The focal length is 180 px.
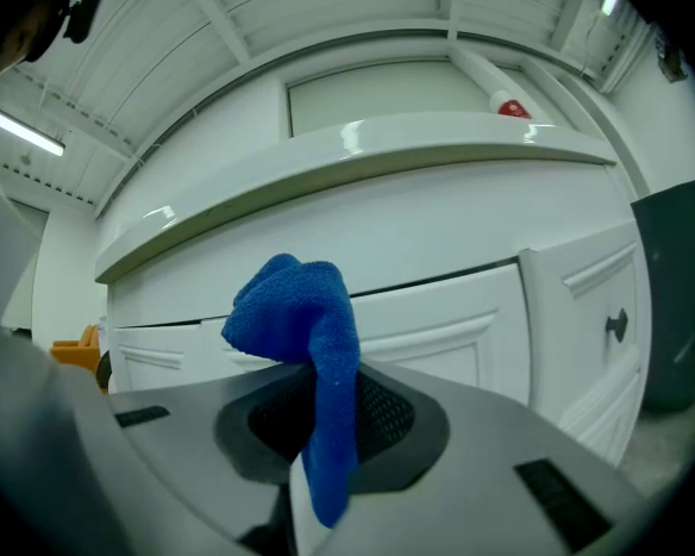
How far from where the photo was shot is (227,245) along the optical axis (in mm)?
153

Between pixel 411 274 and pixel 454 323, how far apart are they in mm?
48

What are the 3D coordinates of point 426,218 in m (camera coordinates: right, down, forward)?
(0.062, -0.046, 0.131)

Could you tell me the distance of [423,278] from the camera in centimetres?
12.6

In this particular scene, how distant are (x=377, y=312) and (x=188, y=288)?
197 millimetres

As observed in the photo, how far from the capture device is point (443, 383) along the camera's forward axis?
0.07 meters

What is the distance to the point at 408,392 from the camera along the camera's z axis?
66mm

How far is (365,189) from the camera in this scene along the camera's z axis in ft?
0.46

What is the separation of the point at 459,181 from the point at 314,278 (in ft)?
0.48

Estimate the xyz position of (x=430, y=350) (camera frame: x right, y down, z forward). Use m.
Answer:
(0.061, 0.053, 0.121)

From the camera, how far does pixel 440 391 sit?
6.5 centimetres

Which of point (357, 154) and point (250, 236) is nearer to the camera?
point (357, 154)

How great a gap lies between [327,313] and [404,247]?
3.11 inches

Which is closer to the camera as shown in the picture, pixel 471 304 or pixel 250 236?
pixel 471 304

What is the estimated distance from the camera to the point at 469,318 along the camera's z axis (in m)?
0.12

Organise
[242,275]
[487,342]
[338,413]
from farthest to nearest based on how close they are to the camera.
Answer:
[242,275] → [487,342] → [338,413]

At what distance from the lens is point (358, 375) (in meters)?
0.09

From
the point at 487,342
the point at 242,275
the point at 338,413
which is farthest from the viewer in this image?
the point at 242,275

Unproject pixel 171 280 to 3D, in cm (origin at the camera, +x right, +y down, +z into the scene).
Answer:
(-21.0, 0.5, 16.0)

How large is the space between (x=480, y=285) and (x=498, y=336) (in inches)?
1.68

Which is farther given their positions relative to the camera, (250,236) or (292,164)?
(250,236)

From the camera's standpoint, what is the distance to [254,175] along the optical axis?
0.13 meters

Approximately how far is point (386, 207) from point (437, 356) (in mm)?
120
